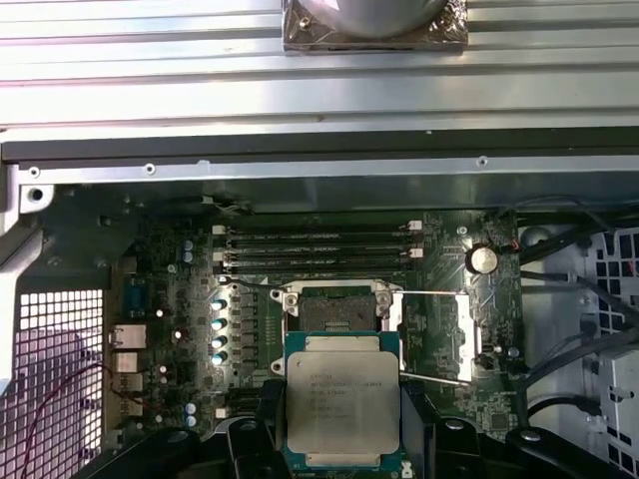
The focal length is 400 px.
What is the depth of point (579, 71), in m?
0.34
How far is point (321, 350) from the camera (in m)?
0.15
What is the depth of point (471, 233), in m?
0.31
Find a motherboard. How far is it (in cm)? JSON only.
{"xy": [223, 291], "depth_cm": 30.9}
